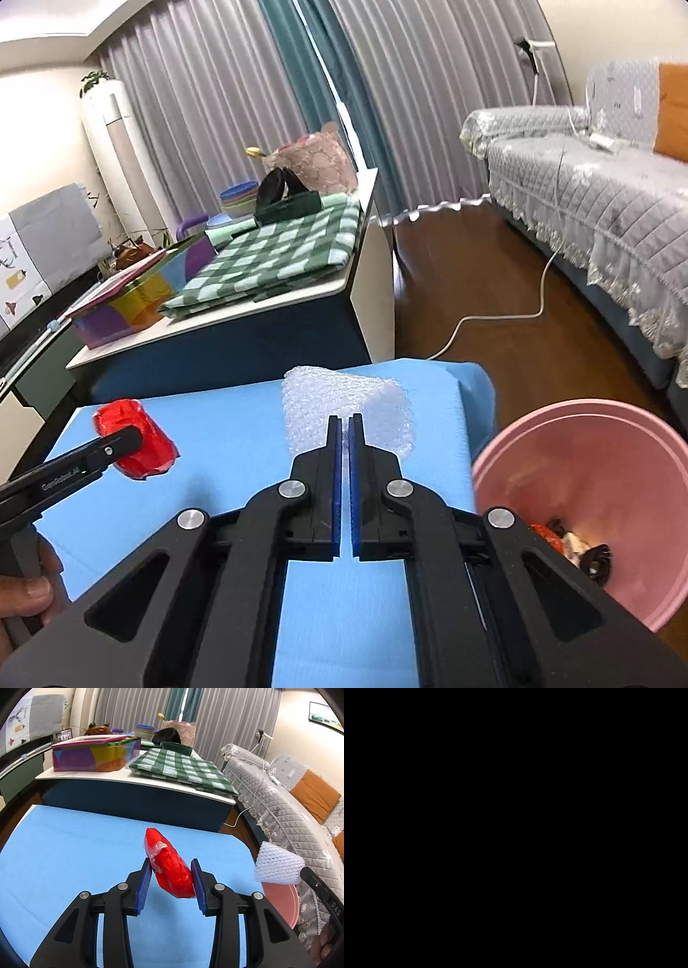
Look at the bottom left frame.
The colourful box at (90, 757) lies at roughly 24.1 centimetres from the camera.
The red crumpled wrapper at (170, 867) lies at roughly 10.0 centimetres from the camera.
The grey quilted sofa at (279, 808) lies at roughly 59.9 centimetres from the camera.
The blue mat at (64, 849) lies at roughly 20.8 centimetres from the camera.
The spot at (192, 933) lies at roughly 15.8 centimetres from the camera.
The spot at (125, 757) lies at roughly 30.9 centimetres from the camera.
